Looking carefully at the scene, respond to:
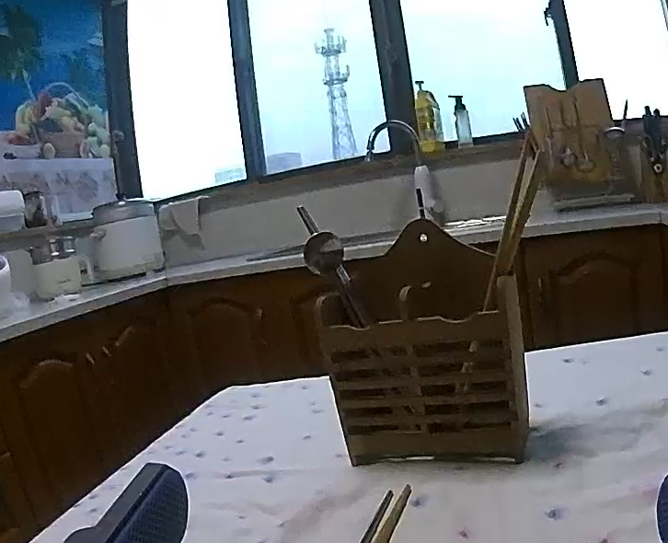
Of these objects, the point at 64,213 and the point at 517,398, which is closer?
the point at 517,398

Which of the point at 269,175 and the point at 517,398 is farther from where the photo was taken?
the point at 269,175

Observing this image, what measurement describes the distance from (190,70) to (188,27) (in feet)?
0.654

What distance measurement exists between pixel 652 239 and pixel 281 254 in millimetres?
1044

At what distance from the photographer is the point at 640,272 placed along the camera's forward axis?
1.134 metres

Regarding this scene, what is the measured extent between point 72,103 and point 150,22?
19.87 inches

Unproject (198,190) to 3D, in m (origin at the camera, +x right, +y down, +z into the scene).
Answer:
(-0.540, -0.318, 2.184)

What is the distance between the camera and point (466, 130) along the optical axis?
1.752 metres

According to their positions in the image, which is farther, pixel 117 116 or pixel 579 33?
pixel 117 116

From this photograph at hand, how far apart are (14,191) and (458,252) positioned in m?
1.734

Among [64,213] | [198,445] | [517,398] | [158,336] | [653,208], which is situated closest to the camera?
[517,398]

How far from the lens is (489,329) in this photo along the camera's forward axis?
0.357 meters

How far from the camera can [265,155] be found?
6.962 feet

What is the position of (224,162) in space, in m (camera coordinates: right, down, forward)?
(-0.439, -0.428, 2.180)

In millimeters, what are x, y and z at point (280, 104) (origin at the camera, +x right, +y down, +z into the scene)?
(-214, -629, 2074)

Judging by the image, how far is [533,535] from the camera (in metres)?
0.269

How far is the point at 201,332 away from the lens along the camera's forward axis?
1604 mm

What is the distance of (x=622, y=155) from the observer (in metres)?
1.473

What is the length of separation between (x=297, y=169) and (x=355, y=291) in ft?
5.259

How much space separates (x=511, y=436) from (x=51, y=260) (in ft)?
5.001

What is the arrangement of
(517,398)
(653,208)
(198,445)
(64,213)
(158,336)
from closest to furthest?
(517,398) → (198,445) → (653,208) → (158,336) → (64,213)

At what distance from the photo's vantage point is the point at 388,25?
1.859 metres

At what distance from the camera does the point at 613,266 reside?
1155mm
